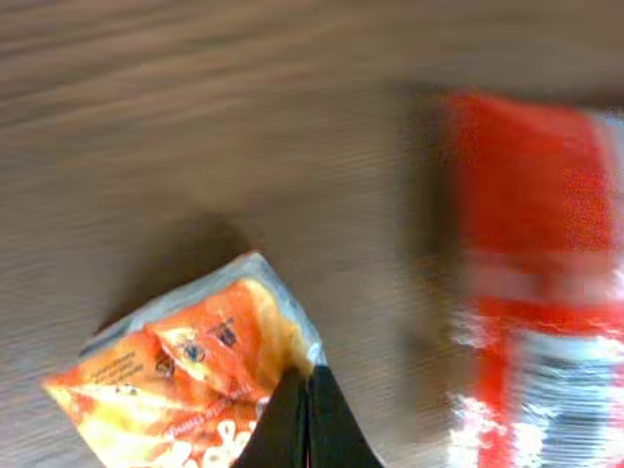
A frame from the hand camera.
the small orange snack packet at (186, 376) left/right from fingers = 2.8 cm left
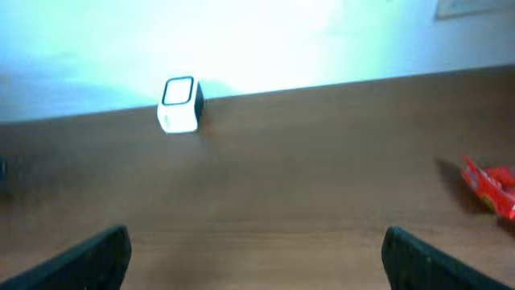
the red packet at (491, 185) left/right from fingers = 32.1 cm right
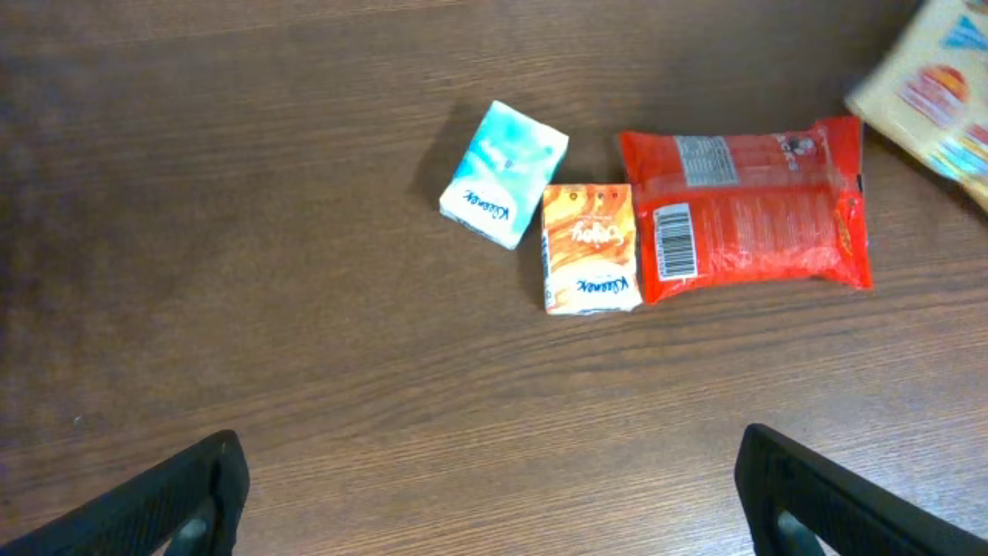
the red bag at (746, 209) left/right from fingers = 14.9 cm right
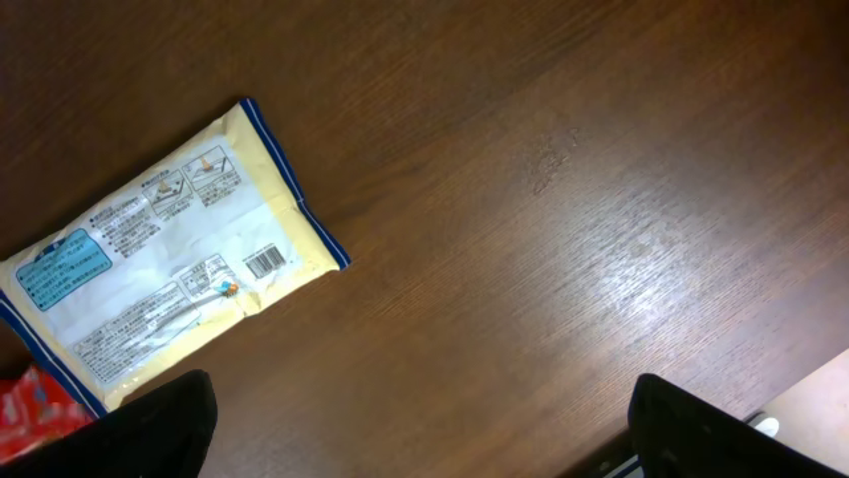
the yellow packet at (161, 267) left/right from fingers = 18.3 cm left
